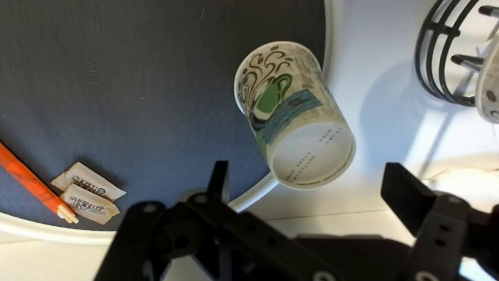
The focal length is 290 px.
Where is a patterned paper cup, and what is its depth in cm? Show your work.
Location: (286, 104)
Edges: (254, 134), (332, 96)
Size in the image = sqrt((332 - 254)**2 + (134 - 96)**2) = 87 px
Actual size ~ 6.4 cm
Distance from the camera = focal length * actual size / size in the image = 290 * 6.4 / 87 = 21.3 cm
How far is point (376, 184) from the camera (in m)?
0.43
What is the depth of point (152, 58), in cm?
25.2
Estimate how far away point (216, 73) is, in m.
0.27
